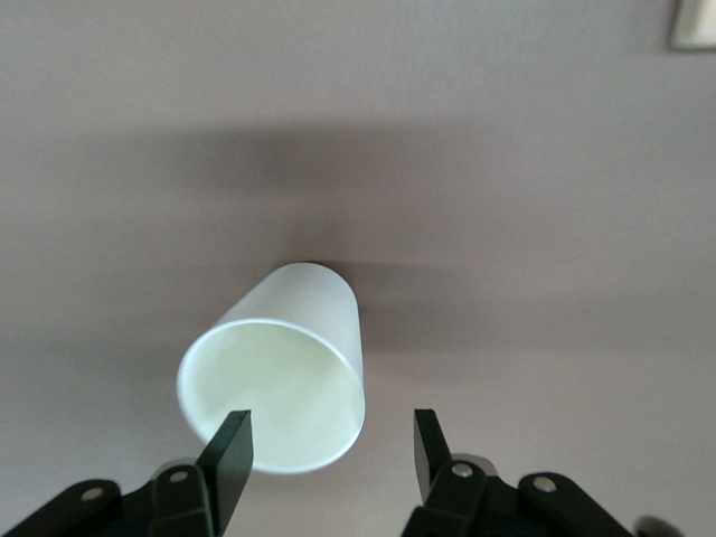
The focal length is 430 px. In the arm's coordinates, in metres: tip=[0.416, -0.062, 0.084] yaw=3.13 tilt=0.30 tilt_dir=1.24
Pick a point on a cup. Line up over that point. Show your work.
Cup: at (302, 347)
Spot straight below the gripper: (354, 316)
Offset right in the image ≈ -0.028 m
Offset up in the image ≈ -0.013 m
Image right, in the arm's axes = (cos(yaw), sin(yaw)) = (cos(3.13), sin(3.13)) = (-1.000, 0.012)
Image up, in the arm's axes = (-sin(yaw), cos(yaw)) = (-0.012, -1.000)
Move = offset right * image right + offset up * image up = -0.028 * (-1.000, 0.012) + (-0.013) * (-0.012, -1.000) = (0.028, 0.013) m
Target = tip + move = (0.416, -0.062) + (0.028, 0.013) = (0.444, -0.049) m
Distance to move = sqrt(0.028^2 + 0.013^2) = 0.031 m
Lined up already (within 0.02 m)? 0.031 >= 0.02, so no
